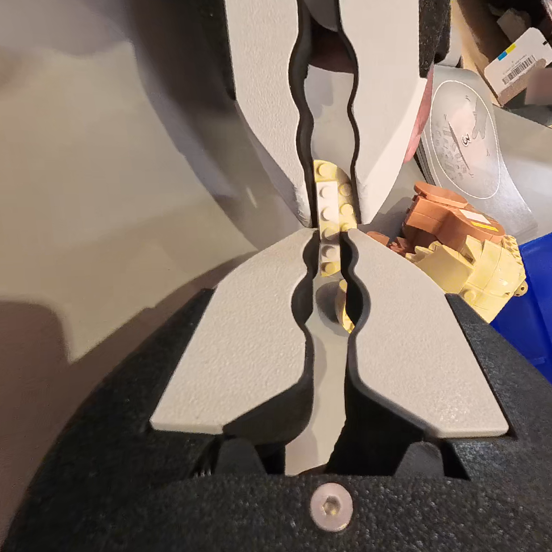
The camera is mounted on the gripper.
> Which is closest to the camera between the surface at column 226, row 425 and the surface at column 43, row 264?
surface at column 226, row 425
> distance from the surface at column 526, row 340 to the surface at column 226, row 425 (centimetres)?
18.9
> Camera-to-surface at column 546, row 46 range (centimetres)?
31.4
> Where along the depth axis is the surface at column 430, row 400, counting from the camera (centimetres)?
6.6
> Judging by depth only, is the surface at column 526, row 340 nearer to the viewer than the surface at column 98, row 315? Yes or no?
No
